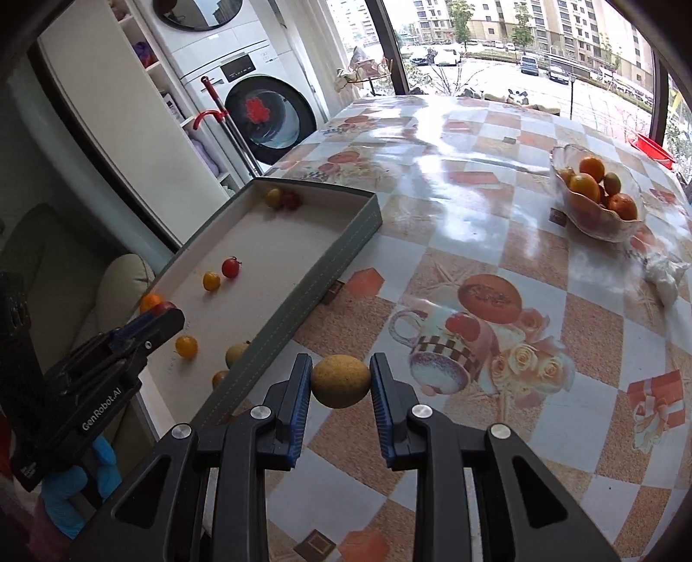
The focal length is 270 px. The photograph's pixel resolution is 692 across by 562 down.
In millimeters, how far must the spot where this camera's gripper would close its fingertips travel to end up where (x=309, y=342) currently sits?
82

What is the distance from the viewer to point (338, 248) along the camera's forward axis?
21.4 centimetres

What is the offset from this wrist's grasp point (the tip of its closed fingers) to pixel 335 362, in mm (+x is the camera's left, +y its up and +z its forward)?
(3, 9, -21)

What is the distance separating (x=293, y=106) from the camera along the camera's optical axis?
845 millimetres

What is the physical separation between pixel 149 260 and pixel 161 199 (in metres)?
0.22

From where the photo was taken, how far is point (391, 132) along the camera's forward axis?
1.225 ft

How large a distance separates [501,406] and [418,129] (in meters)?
0.41

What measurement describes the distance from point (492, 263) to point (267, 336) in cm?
18.7

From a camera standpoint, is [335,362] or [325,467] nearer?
[335,362]

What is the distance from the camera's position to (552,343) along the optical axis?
142 mm

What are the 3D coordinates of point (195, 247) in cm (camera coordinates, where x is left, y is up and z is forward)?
(18.5, 6.2, 30.2)

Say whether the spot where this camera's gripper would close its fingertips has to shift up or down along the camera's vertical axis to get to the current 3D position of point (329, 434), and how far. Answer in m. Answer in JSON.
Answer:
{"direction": "down", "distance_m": 0.057}

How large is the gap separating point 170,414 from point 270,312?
14.8cm

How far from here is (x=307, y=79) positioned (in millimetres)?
1407

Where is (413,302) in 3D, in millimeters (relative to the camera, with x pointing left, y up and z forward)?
(-56, -5, 198)

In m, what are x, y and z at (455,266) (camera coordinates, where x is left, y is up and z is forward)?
(-0.095, 0.024, 0.203)

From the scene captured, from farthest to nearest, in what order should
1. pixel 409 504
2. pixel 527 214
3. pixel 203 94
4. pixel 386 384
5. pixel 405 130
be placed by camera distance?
pixel 203 94 > pixel 405 130 > pixel 527 214 > pixel 409 504 > pixel 386 384

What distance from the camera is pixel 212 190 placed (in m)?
0.83

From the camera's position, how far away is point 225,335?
0.769 ft

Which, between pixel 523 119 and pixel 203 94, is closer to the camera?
pixel 523 119

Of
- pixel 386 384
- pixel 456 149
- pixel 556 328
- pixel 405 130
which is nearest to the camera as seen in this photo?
pixel 386 384

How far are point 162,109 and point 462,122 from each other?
84.8 centimetres

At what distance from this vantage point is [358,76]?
1059mm

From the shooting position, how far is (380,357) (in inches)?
4.50

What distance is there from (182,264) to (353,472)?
300mm

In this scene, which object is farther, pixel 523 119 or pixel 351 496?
pixel 523 119

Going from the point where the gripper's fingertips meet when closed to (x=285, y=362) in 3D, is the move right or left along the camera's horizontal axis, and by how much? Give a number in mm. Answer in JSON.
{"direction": "left", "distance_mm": 44}
